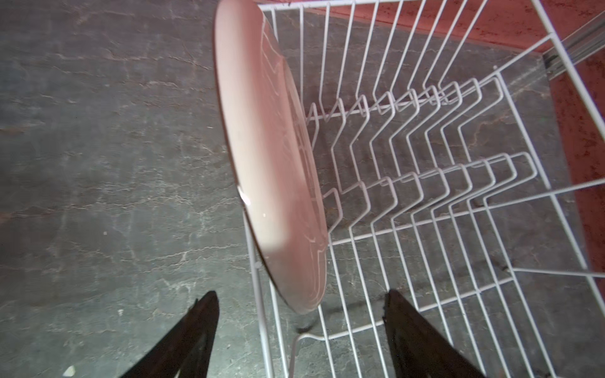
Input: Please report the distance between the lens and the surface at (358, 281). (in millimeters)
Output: 247 millimetres.
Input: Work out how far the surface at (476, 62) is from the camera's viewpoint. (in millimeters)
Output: 348 millimetres.
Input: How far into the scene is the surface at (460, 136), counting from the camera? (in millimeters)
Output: 309 millimetres.
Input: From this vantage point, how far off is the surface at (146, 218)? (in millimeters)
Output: 242 millimetres.
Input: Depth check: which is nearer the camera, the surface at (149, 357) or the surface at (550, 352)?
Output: The surface at (149, 357).
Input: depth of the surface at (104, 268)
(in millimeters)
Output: 227 millimetres.
